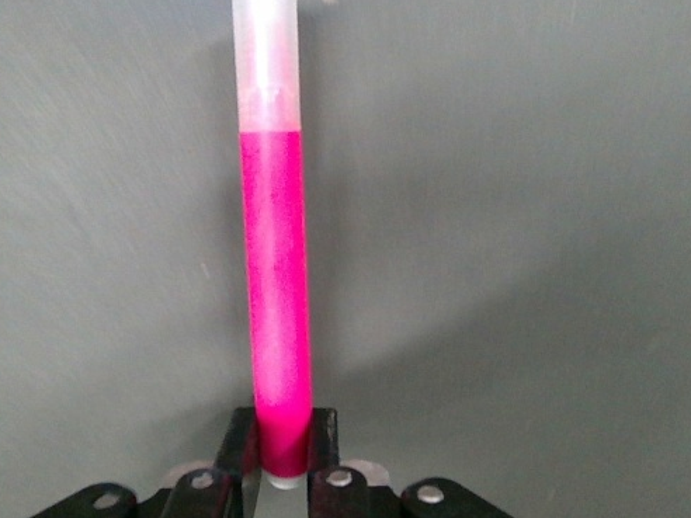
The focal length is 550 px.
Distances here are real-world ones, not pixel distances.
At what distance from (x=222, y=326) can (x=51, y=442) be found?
2.60 inches

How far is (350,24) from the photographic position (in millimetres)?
154

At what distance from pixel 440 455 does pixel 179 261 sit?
0.11 metres

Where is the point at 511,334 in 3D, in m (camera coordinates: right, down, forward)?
(0.053, 0.024, 0.178)

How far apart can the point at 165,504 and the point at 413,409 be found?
0.09m

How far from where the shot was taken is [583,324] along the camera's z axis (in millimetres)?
180

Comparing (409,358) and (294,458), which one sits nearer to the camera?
(294,458)

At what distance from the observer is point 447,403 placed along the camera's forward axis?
7.06 inches

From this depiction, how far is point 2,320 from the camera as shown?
0.515ft

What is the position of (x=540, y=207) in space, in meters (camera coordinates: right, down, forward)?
(0.060, -0.016, 0.171)

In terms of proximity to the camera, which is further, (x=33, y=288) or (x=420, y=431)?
(x=420, y=431)

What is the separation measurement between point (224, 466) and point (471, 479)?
96 mm

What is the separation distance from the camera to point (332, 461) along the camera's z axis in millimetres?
131

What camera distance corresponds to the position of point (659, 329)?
0.18 m

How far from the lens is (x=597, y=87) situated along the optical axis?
0.17 meters

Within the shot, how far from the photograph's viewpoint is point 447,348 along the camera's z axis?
0.18 m

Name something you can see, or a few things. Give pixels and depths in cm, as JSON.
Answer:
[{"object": "pink marker", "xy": [275, 281], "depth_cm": 13.7}]

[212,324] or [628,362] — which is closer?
[212,324]
